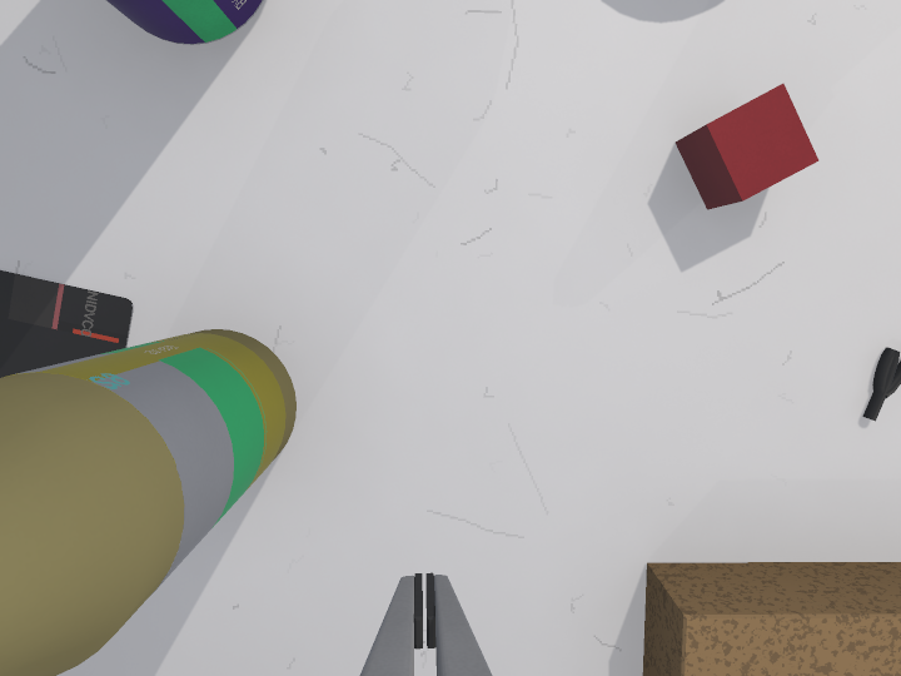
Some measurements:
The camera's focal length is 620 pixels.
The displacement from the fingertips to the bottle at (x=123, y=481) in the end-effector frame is 4.9cm left, 4.1cm up and 3.5cm back.
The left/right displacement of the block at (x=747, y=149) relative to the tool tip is 9.5cm right.
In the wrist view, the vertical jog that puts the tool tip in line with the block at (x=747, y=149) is 10.6cm up.
